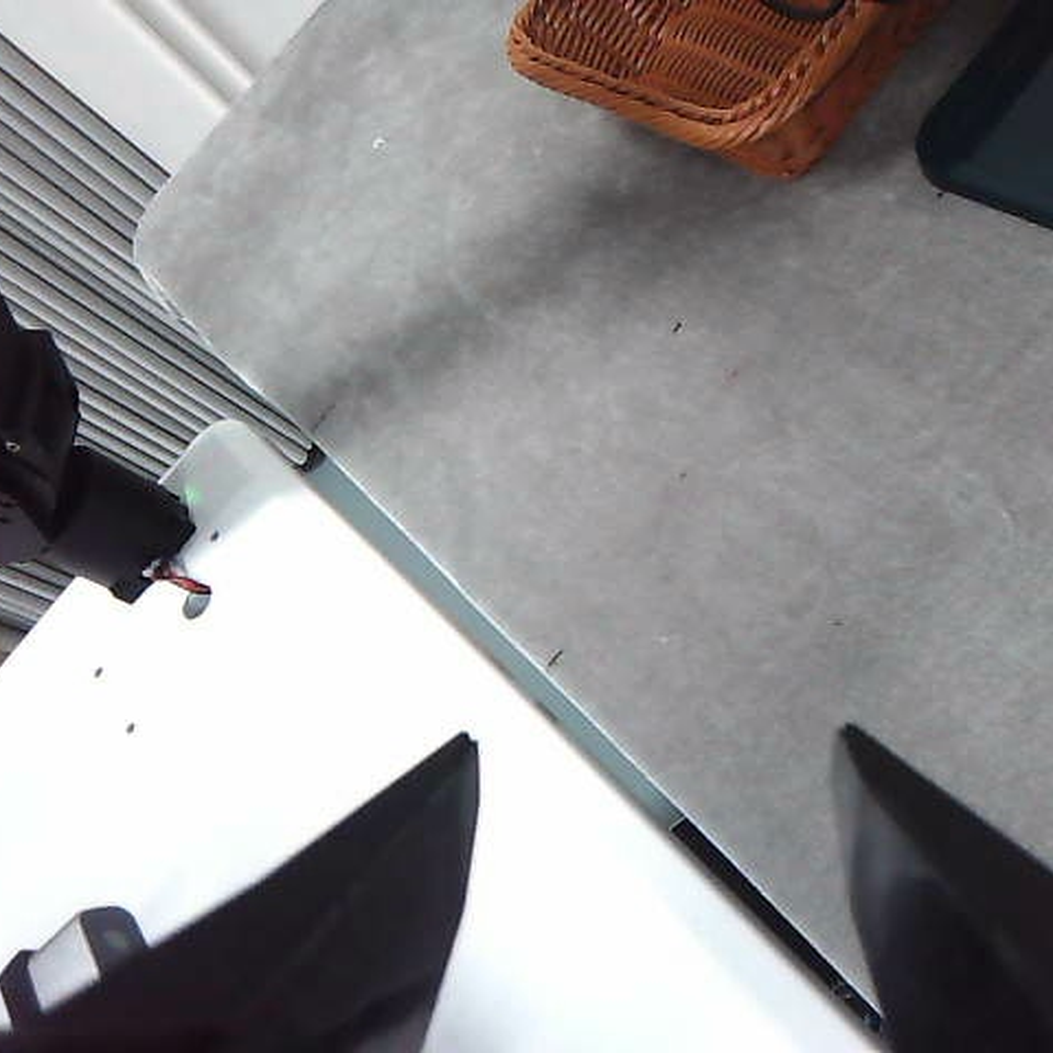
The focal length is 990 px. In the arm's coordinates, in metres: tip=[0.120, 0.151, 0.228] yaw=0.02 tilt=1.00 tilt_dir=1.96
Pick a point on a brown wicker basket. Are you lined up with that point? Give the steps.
Brown wicker basket: at (738, 77)
Spot straight below the gripper: (1008, 959)
Error right in the picture ≈ -0.054 m
Error up in the picture ≈ 0.392 m
Picture right, in the arm's axes = (cos(yaw), sin(yaw)) = (cos(0.02), sin(0.02)) = (1.000, 0.020)
Picture up, in the arm's axes = (-sin(yaw), cos(yaw)) = (-0.020, 1.000)
Move = error right × picture right + error up × picture up = -0.054 × (1.000, 0.020) + 0.392 × (-0.020, 1.000) = (-0.062, 0.391) m
Target = tip + move = (0.120, 0.151) + (-0.062, 0.391) = (0.058, 0.542) m
Distance to move = √((-0.062)² + 0.391²) = 0.396 m
Lined up (within 0.02 m)? 0.396 ≥ 0.02, so no
